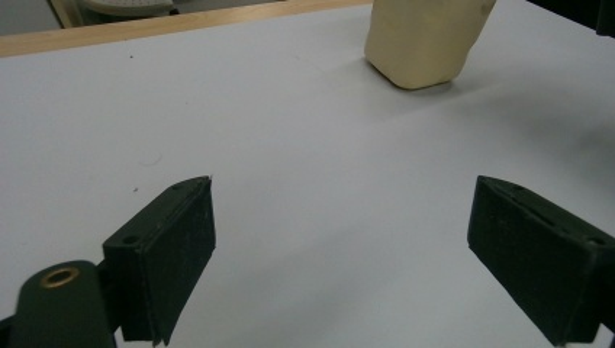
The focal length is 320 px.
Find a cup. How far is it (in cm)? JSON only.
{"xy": [424, 39], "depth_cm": 26.0}
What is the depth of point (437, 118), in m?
0.28
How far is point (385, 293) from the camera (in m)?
0.17
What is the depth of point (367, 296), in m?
0.17
